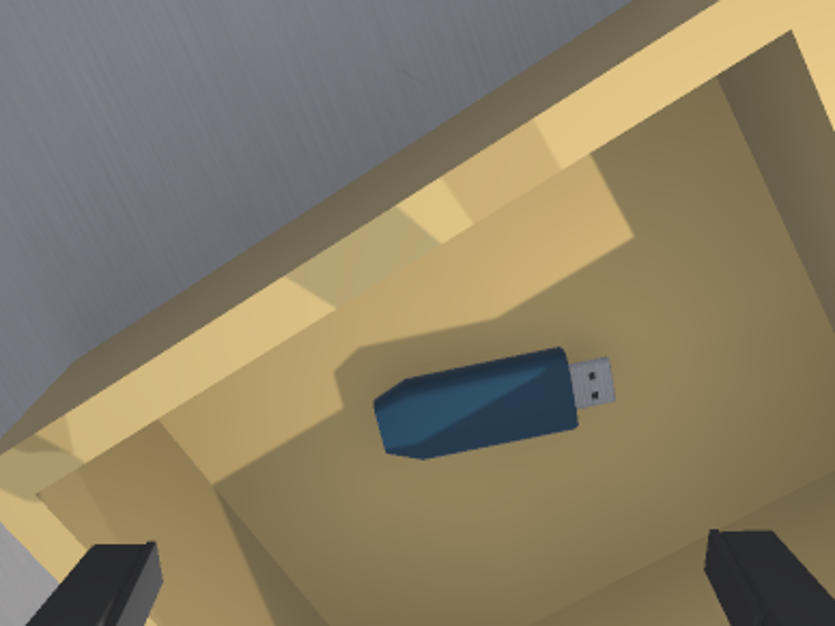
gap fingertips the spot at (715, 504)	7.4 cm
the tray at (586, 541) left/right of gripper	Right
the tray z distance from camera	17.2 cm
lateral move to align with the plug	1.0 cm right
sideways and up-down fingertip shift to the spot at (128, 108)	4.6 cm left, 4.8 cm up
